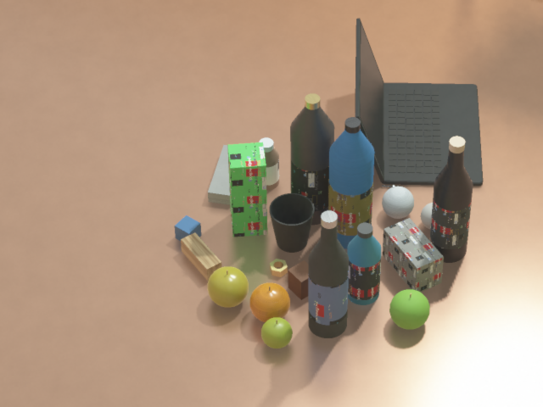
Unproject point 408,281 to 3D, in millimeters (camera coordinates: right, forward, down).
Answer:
(272, 3391, 154)

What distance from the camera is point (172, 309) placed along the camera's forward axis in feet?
11.047

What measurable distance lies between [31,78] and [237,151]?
2.256 feet

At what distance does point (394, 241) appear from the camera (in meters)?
3.382

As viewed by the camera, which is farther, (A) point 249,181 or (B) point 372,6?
(B) point 372,6

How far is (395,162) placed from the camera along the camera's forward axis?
3632 millimetres

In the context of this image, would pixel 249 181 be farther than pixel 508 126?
No

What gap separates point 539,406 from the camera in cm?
318.7

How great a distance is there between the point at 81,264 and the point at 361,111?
2.136 feet

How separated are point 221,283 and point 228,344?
11.9cm

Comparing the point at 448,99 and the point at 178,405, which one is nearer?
the point at 178,405

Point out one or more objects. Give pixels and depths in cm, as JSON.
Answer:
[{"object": "ball", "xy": [398, 202], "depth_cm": 348.6}]

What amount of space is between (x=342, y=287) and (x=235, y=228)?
35.4 centimetres

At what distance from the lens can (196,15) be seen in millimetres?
4006

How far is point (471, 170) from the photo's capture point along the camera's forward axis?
3.612 metres

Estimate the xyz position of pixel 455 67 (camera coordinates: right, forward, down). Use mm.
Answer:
(416, 3864, -308)

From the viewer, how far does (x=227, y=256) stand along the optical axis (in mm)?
3466

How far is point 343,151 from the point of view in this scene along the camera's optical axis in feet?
10.843
